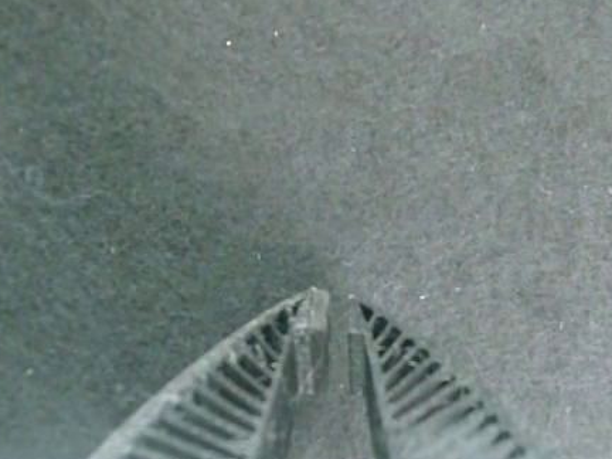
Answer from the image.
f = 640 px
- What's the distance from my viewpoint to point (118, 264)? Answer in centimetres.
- About 14.3 centimetres
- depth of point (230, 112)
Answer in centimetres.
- About 14.5 centimetres
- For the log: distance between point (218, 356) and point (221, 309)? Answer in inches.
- About 1.2 inches
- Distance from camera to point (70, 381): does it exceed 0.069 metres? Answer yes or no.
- Yes
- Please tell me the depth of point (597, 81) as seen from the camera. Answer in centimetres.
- About 14.3 centimetres
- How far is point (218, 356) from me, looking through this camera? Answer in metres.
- About 0.111 metres
